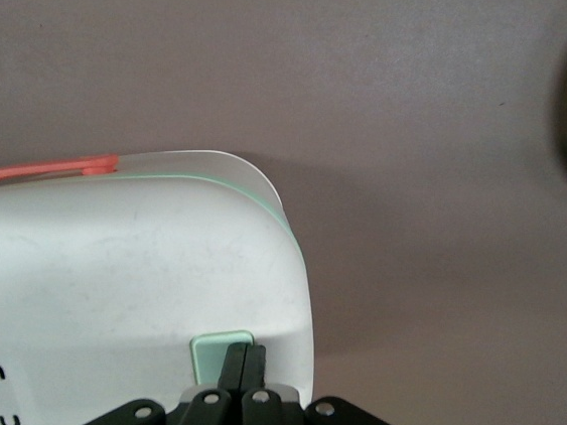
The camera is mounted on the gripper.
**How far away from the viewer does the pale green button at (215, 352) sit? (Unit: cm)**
Approximately 15.2 cm.

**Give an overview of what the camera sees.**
A white, rounded object with thin green trim fills the lower left, with a red-orange piece along its top. A black gripper reaches in from the bottom edge in front of it. The rest of the view is a plain brownish-grey surface with a soft shadow.

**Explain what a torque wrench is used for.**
A torque wrench tightens a bolt or nut to a specific, chosen torque.

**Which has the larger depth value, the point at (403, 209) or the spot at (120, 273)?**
The point at (403, 209).

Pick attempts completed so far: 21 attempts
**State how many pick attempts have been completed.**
21 attempts

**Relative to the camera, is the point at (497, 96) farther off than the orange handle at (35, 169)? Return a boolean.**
True

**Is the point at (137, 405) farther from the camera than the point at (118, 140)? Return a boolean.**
False

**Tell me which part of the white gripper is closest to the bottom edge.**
The gripper at the bottom edge is black, not white.

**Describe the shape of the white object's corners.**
Smoothly rounded

